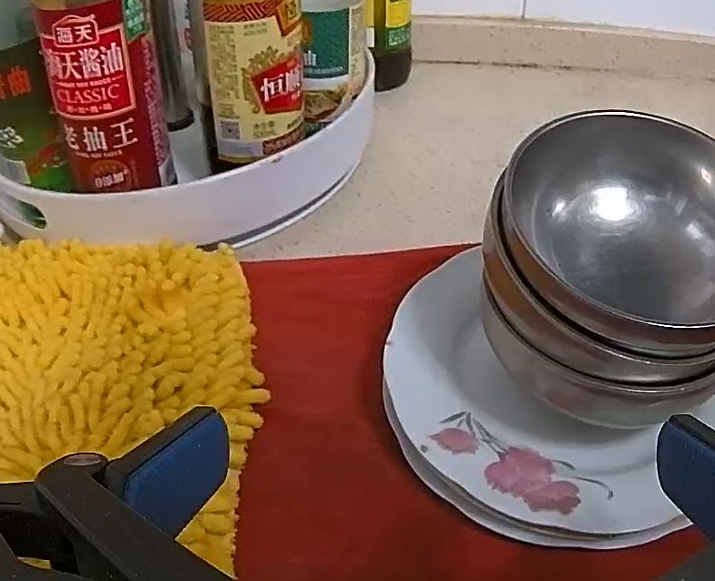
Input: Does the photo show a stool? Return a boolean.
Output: False
Input: Find a red cloth and give the pixel.
Output: [342, 375]
Input: Give a pixel on the yellow chenille mat, and its distance along the optical axis in cm.
Output: [41, 357], 33.4 cm
Input: Checking: how far is point [47, 75] from my camera right now (cm)?
Output: It's about 35.3 cm away.
